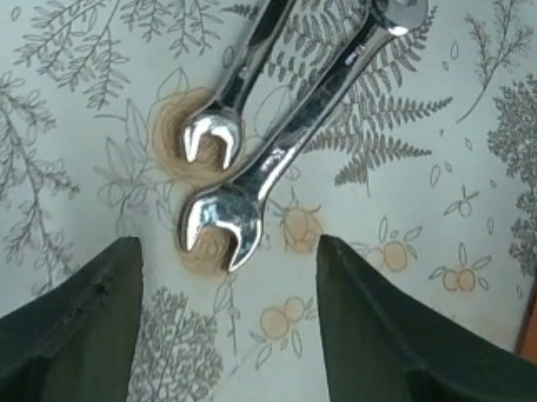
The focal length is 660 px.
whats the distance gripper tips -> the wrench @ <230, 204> ~10.8cm
